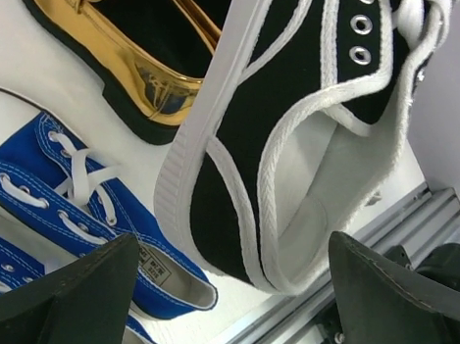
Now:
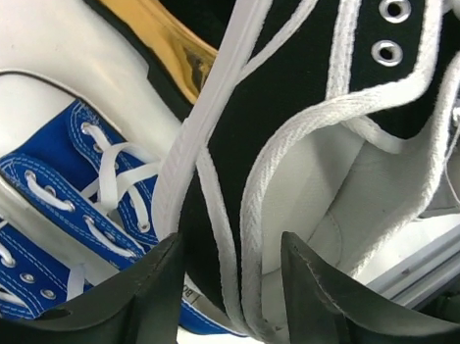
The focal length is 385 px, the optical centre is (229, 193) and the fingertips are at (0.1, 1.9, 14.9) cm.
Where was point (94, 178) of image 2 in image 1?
[64, 179]
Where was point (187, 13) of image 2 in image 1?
[140, 38]
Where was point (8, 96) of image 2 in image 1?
out of view
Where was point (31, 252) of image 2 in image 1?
[7, 247]
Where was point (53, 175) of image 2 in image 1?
[28, 176]
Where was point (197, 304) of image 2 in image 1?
[167, 283]
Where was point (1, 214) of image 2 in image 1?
out of view
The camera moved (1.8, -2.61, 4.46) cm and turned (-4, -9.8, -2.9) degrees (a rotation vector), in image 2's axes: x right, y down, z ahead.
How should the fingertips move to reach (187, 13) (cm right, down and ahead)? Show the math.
Match in image 1: (140, 38)
Lens distortion: small
With the camera's turn undone = (140, 38) rotated by (4, 9.8, 2.9) degrees = (214, 7)
Parallax in x = 214 - 187 = 27 px
Pixels from centre = 214 - 229 = -15 px
Depth = (focal length * move right - pixels from centre * move ahead) / parallax = (385 * 1.8 - (-15) * 4.46) / 27 = (693 - (-66.9)) / 27 = 759.9 / 27 = 28.1 cm
Right of the camera: about -3.1 cm
Down from the camera: about -13.3 cm
From the fingertips = (right, down, depth) - fingertips = (-3.1, -13.3, 28.1) - (0.1, 1.9, 14.9) = (-3.2, -15.2, 13.2) cm
Between the fingers? no
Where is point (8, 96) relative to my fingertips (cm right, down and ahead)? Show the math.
Match in image 1: out of view, so can't triangulate
Depth: about 25.2 cm
Right of the camera: about -14.7 cm
Down from the camera: about -6.5 cm
From the fingertips = (right, down, depth) - fingertips = (-14.7, -6.5, 25.2) - (0.1, 1.9, 14.9) = (-14.8, -8.4, 10.3) cm
Between the fingers? no
